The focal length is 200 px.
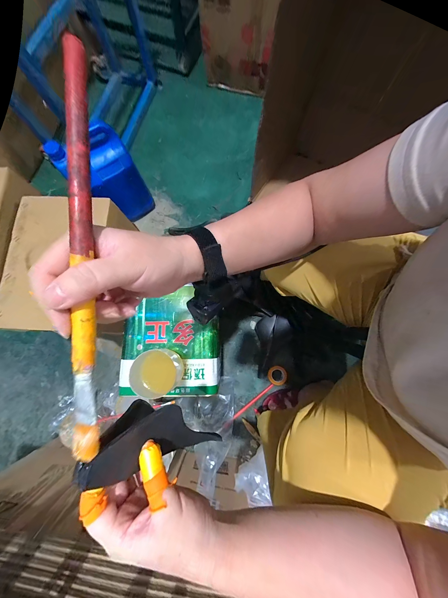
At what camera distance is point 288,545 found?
19.4 centimetres

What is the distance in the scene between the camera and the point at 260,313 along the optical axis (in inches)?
27.39

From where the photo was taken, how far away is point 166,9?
2.399ft

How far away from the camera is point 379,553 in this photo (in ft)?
0.637

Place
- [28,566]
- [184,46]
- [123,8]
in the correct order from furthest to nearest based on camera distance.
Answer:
[184,46] > [123,8] > [28,566]

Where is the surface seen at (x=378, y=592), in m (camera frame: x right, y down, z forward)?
(0.137, 0.260, 0.175)

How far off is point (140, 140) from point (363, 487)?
4.203 ft

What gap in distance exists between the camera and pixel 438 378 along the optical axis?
18.7cm

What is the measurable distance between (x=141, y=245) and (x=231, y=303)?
21.06 inches

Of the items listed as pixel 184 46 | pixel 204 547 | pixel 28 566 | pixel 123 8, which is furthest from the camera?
pixel 184 46

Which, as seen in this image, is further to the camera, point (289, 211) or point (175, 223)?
point (175, 223)

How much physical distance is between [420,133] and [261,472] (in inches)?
24.56

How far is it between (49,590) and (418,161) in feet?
2.223

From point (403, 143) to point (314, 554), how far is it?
1.306ft

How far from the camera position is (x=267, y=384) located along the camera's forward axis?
663 mm

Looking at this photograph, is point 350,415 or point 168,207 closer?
point 350,415

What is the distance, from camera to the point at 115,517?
0.177 m

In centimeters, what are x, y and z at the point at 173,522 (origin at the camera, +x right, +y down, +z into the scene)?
(-4.5, 19.7, 17.4)

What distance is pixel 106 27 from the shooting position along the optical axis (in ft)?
2.426

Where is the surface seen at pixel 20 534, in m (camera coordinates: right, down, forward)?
(-0.344, 0.397, 0.332)

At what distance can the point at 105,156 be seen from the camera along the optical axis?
54.3 centimetres

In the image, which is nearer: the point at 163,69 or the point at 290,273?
the point at 290,273

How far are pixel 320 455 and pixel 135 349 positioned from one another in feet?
1.338
